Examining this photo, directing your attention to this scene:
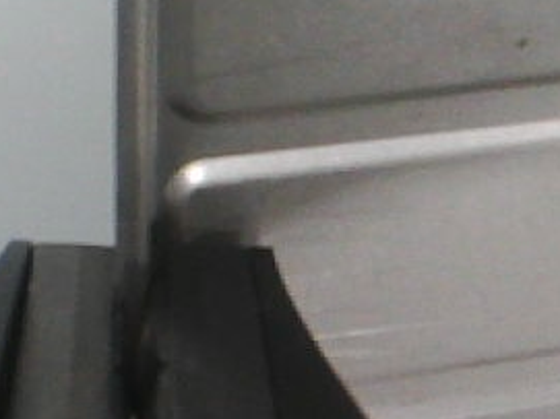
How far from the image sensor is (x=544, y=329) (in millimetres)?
168

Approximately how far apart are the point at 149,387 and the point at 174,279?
0.53 inches

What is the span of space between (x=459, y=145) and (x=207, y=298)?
5.2cm

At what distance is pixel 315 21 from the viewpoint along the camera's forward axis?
131 mm

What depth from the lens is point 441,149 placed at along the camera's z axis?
14.4 centimetres

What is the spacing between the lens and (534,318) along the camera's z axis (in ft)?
0.545

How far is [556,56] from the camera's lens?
14.7 cm

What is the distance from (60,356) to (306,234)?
5.1cm

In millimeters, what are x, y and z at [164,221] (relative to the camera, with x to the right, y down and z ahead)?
(-14, 2, 122)

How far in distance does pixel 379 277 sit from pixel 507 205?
2.1 cm

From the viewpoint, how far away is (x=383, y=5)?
134 millimetres

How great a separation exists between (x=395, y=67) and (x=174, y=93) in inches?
1.25

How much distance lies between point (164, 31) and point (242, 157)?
2.0 centimetres

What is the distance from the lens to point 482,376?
169mm

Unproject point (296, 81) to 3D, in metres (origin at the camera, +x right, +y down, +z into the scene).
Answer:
(0.002, -0.017, 0.134)

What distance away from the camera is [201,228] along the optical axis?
12.7cm

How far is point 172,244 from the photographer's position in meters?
0.121

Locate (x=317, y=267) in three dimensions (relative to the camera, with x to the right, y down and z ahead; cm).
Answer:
(0.5, 0.8, 14.7)
